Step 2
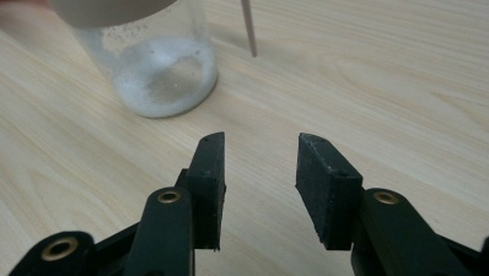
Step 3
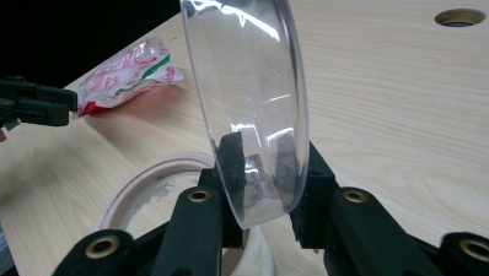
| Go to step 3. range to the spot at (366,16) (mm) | 397 |
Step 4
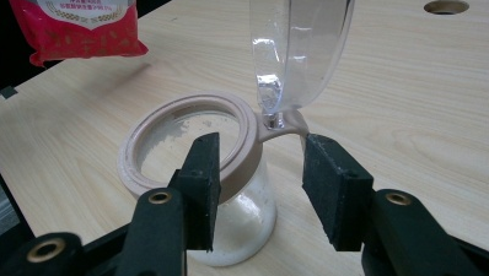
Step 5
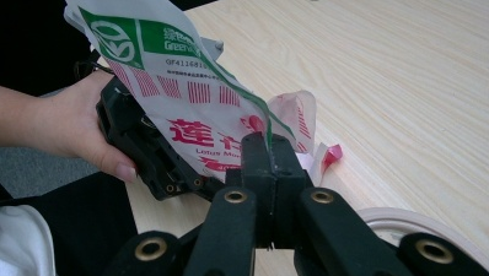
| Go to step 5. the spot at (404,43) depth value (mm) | 369 |
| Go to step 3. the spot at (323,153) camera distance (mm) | 244 |
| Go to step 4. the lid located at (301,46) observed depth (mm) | 83 |
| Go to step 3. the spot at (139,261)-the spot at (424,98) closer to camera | spot at (139,261) |
